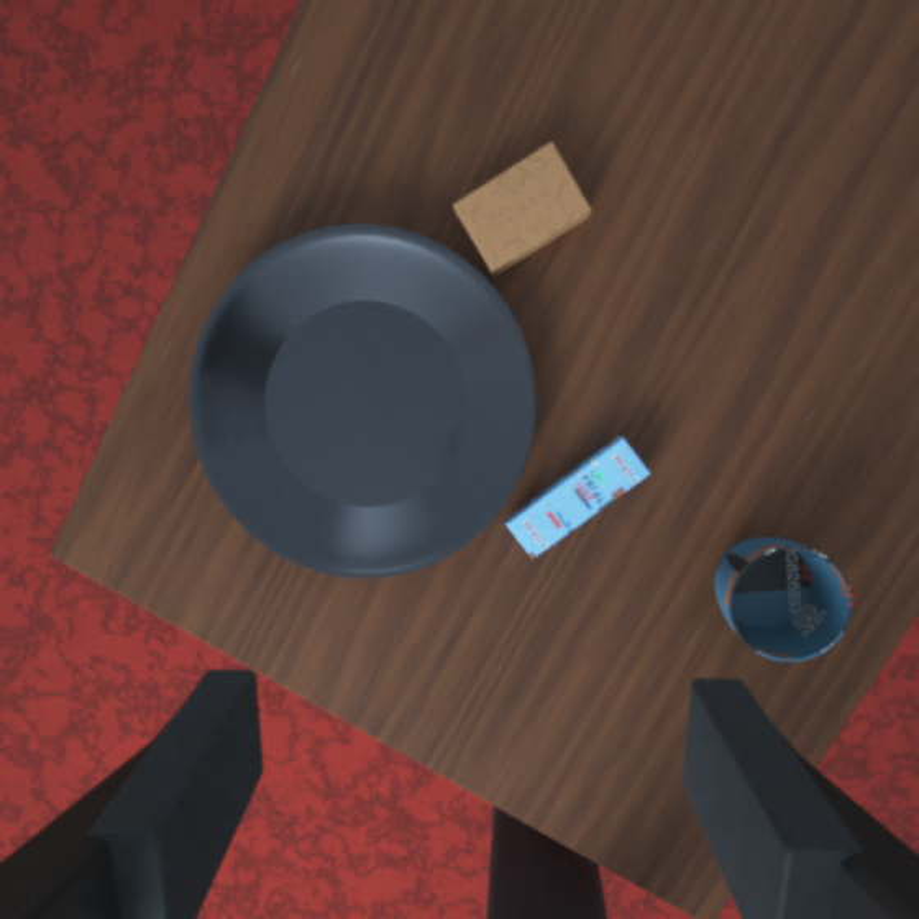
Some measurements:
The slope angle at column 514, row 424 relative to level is 25°.
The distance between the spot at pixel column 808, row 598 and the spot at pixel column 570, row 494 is 157 mm.
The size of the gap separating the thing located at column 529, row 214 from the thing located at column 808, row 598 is 213 mm.
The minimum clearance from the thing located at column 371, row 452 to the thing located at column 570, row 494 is 8 mm.
